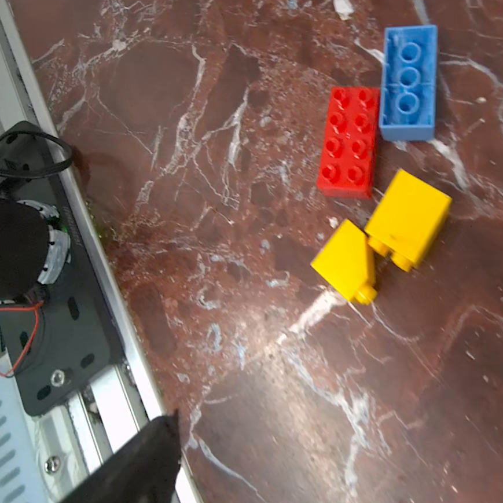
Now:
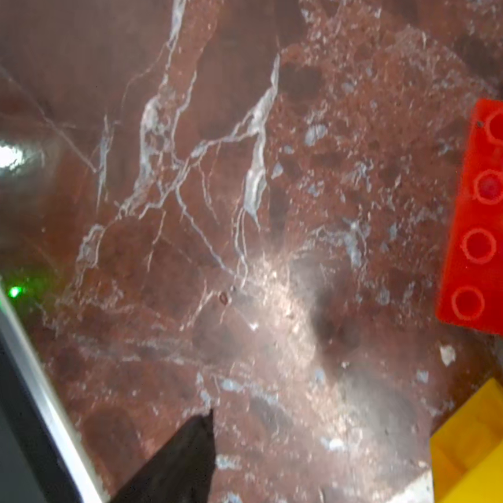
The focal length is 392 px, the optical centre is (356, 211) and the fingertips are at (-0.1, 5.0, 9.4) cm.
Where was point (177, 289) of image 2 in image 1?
[190, 208]
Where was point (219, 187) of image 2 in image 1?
[215, 152]
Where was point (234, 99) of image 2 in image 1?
[225, 109]
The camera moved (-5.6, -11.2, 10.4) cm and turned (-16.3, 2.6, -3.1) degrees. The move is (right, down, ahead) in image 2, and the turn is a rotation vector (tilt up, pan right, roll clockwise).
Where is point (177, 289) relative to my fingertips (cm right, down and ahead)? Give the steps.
Match in image 1: (190, 208)
Lens distortion: small
Corrected for the turn = (190, 208) rotated by (16.3, -2.6, 3.1) degrees = (163, 81)
Shift in y = 81 - 289 = -208 px
Pixels from centre = 81 - 211 = -130 px
Depth = (focal length × move down - pixels from centre × move ahead) / shift = (392 × (-11.2) - (-130) × 10.4) / (-208) = (-4390.4 - (-1352)) / (-208) = -3038.4 / (-208) = 14.6 cm
Right of the camera ≈ -6.6 cm
Down from the camera ≈ 2.7 cm
From the fingertips = (right, down, depth) - fingertips = (-6.6, 2.7, 14.6) - (-0.1, 5.0, 9.4) = (-6.5, -2.3, 5.2) cm
Between the fingers? no
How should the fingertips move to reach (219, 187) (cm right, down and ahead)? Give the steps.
Match in image 1: (215, 152)
Lens distortion: small
Corrected for the turn = (215, 152) rotated by (16.3, -2.6, 3.1) degrees = (187, 18)
Shift in y = 18 - 187 = -169 px
Pixels from centre = 18 - 211 = -193 px
Depth = (focal length × move down - pixels from centre × move ahead) / shift = (392 × (-11.2) - (-193) × 10.4) / (-169) = (-4390.4 - (-2007.2)) / (-169) = -2383.2 / (-169) = 14.1 cm
Right of the camera = (x - centre x) × depth / focal length = (219 - 356) × 14.1 / 392 = -4.9 cm
Down from the camera = (y - centre y) × depth / focal length = (187 - 211) × 14.1 / 392 = -0.9 cm
From the fingertips = (right, down, depth) - fingertips = (-4.9, -0.9, 14.1) - (-0.1, 5.0, 9.4) = (-4.8, -5.9, 4.7) cm
Between the fingers? no
